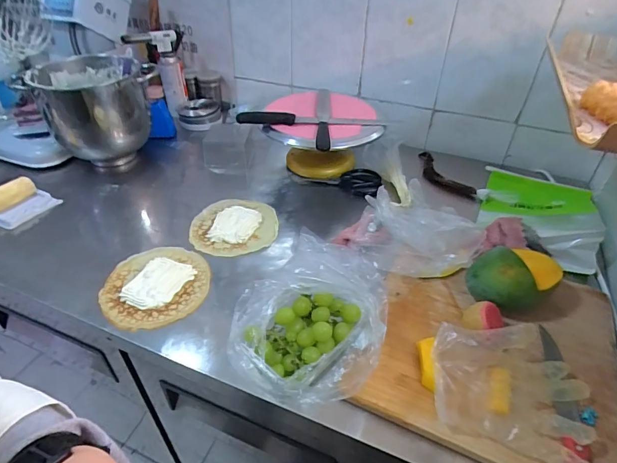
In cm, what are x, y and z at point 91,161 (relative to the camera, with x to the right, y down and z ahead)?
(-49.6, -15.9, 90.7)

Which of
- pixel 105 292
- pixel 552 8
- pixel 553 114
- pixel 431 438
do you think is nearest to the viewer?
pixel 431 438

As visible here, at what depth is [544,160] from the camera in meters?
0.991

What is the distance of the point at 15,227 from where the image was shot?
2.531ft

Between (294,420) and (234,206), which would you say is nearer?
(294,420)

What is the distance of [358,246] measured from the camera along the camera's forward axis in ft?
2.338

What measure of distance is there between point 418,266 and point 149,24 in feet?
3.073

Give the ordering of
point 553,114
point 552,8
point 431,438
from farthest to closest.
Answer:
point 553,114, point 552,8, point 431,438

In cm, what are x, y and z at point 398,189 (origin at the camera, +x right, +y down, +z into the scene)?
(20.0, -9.3, 88.3)

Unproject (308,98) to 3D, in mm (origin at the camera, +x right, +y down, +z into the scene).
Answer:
(0, -334, 998)

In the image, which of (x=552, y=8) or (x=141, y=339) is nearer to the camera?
(x=141, y=339)

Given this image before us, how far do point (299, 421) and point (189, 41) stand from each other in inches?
39.82

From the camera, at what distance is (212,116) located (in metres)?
1.084

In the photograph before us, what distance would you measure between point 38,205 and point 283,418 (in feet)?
2.120

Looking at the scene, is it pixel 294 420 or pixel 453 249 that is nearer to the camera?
pixel 294 420

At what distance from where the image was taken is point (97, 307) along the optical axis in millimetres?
626

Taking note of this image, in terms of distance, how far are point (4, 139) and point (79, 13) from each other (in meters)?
0.348

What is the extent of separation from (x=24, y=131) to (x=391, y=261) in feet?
2.970

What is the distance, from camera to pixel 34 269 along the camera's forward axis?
686 mm

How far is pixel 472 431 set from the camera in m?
0.477

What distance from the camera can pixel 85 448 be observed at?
0.243 metres

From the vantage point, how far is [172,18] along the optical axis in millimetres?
1070

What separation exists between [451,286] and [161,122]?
2.651 feet
